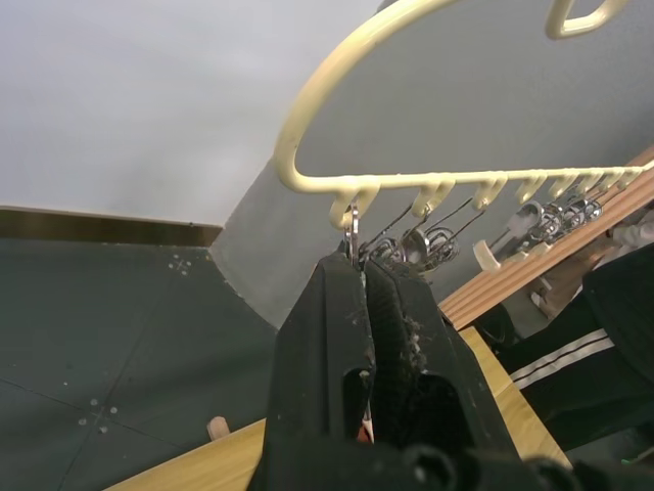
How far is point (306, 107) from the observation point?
0.08 meters

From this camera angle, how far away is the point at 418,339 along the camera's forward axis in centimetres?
6.8

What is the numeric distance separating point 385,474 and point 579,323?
0.98 m

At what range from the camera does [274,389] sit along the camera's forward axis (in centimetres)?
6.3

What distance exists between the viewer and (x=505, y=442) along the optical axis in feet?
0.20

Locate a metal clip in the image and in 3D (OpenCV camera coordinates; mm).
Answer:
(352, 220), at (7, -6, 110)

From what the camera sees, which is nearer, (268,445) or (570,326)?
(268,445)

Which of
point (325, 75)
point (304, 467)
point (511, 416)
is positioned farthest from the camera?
point (511, 416)

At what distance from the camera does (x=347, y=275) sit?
0.08 m

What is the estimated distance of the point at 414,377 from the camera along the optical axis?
0.207ft

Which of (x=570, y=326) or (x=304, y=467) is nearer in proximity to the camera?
(x=304, y=467)

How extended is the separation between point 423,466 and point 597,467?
2.7cm

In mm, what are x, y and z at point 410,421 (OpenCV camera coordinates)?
(14, 29, 65)

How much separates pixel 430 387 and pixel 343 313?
0.72 inches

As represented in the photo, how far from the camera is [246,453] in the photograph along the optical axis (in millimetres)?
296

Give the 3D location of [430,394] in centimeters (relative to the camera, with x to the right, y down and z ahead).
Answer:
(1.7, 2.4, 6.3)

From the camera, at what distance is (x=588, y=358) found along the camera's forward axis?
2.741 feet

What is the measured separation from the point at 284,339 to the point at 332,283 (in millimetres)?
14
